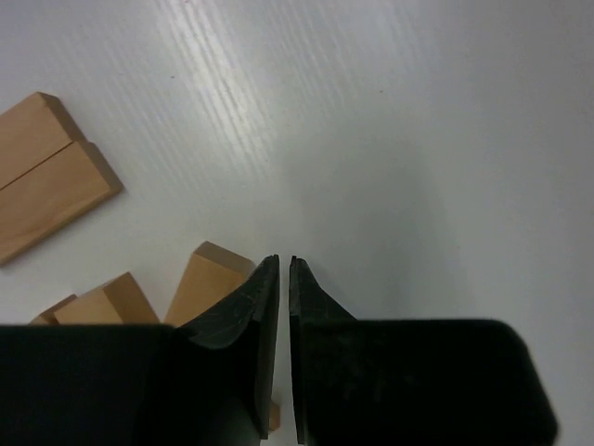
Q1. How far into the scene is the surface at (227, 133), counting from the camera? A rough figure will do. Tell me briefly.
A1. Maybe 17 centimetres.

Q2. If I'm looking through this camera, how far away is the surface at (569, 252)? A rough figure will do. Tell me briefly.
A2. It's about 18 centimetres away.

Q3. Let me know the depth of the surface at (442, 215). A rough figure will do. Tell me briefly.
A3. About 17 centimetres from the camera.

